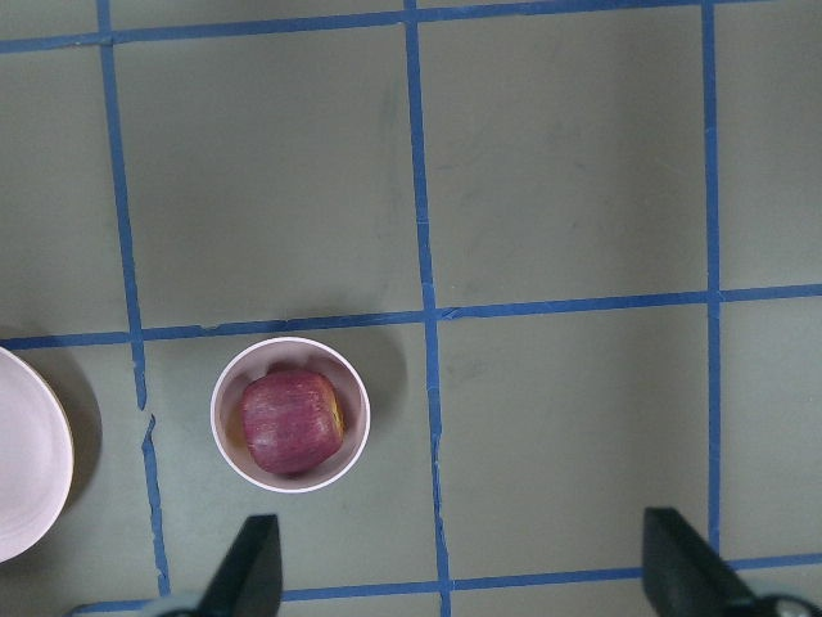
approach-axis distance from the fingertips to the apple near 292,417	27.5 cm
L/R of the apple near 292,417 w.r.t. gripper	left
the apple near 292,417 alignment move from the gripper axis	left by 10.4 cm and down by 5.0 cm
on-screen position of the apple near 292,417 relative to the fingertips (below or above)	above
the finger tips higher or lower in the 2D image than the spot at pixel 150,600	higher
